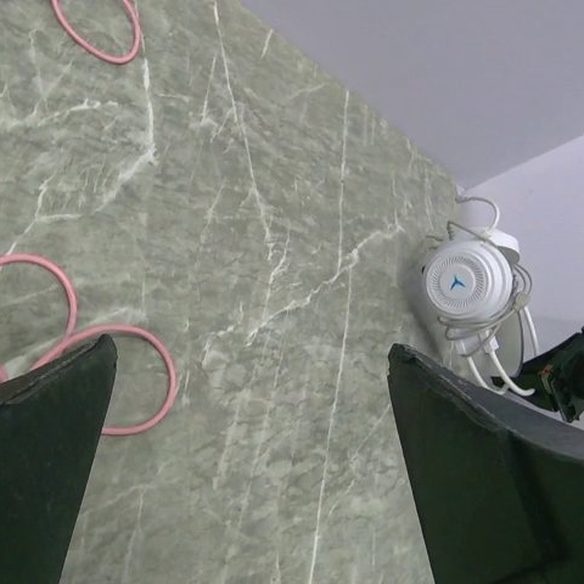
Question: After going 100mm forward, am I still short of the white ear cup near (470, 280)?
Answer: Yes

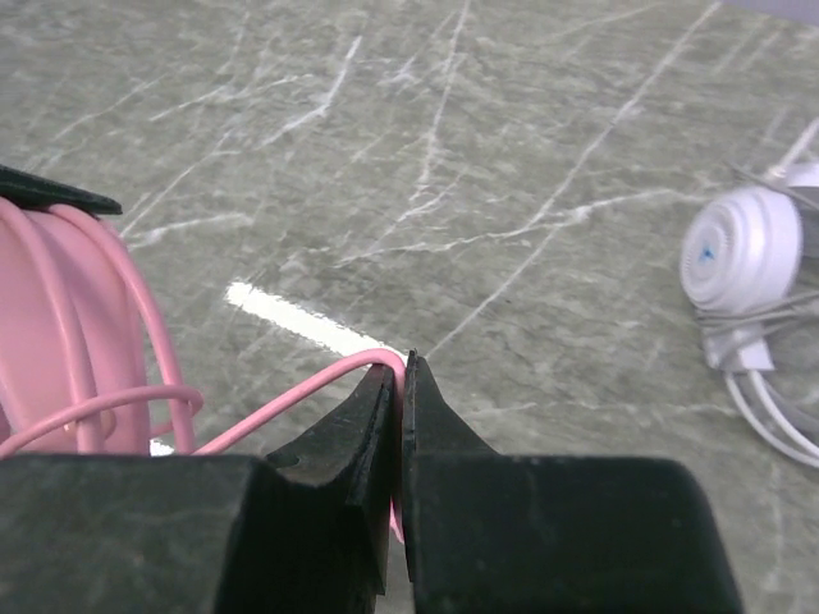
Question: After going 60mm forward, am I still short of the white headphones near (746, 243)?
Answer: Yes

